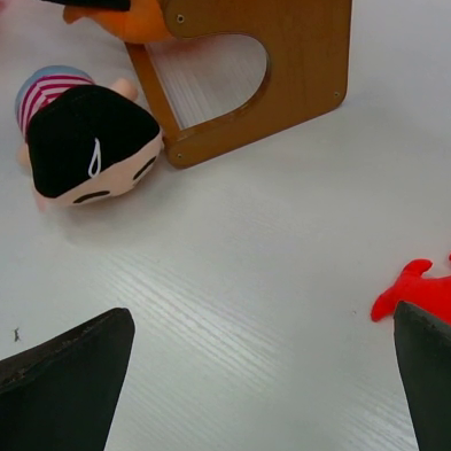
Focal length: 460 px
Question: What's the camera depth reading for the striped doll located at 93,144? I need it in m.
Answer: 0.37m, roughly.

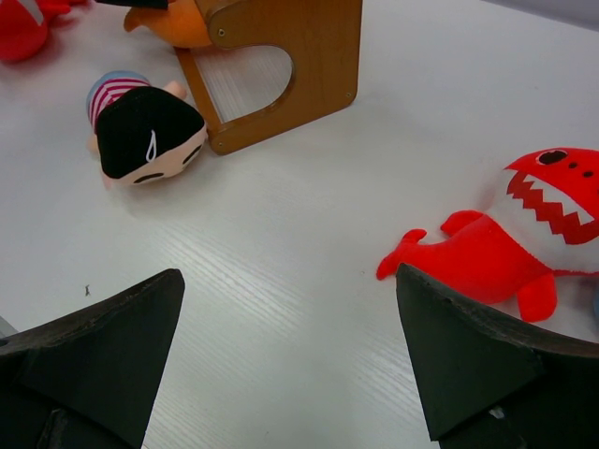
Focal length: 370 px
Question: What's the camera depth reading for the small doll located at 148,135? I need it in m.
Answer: 0.37m, roughly.

